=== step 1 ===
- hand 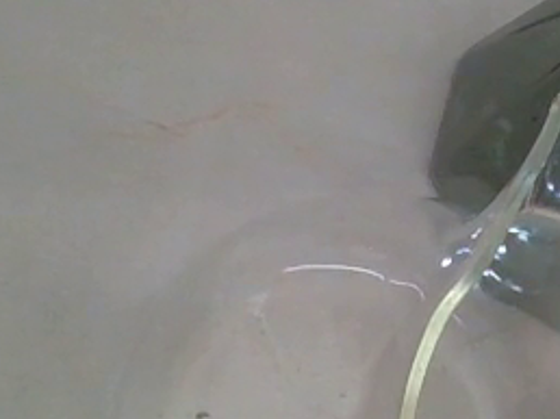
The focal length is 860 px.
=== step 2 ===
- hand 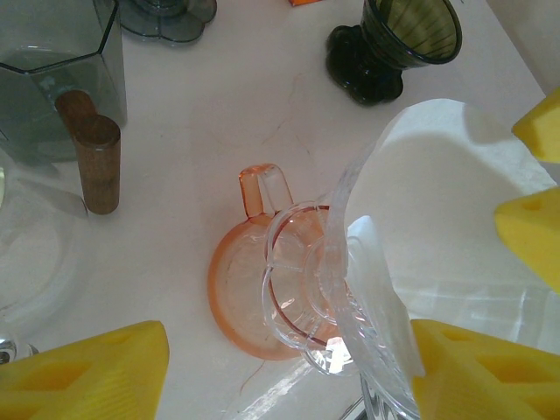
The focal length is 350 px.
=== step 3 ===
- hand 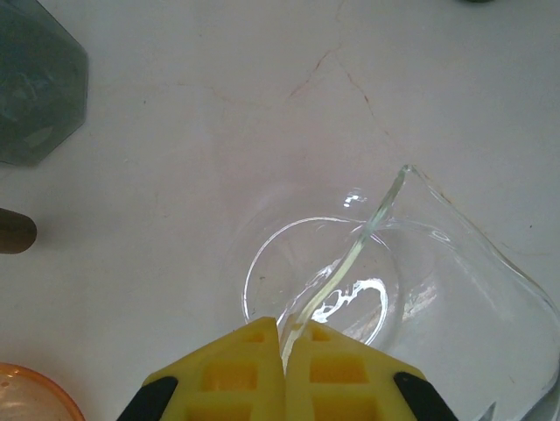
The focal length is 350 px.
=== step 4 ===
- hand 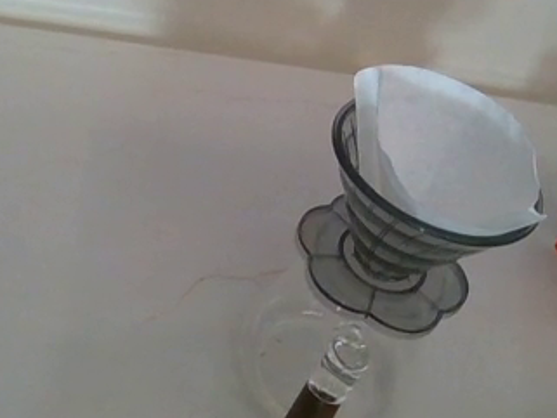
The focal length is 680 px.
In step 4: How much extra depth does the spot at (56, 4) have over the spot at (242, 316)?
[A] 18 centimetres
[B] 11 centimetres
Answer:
[A] 18 centimetres
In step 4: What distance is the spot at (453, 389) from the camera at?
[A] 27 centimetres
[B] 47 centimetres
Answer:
[B] 47 centimetres
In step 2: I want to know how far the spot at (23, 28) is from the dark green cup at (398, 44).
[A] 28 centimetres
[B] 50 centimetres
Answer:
[A] 28 centimetres
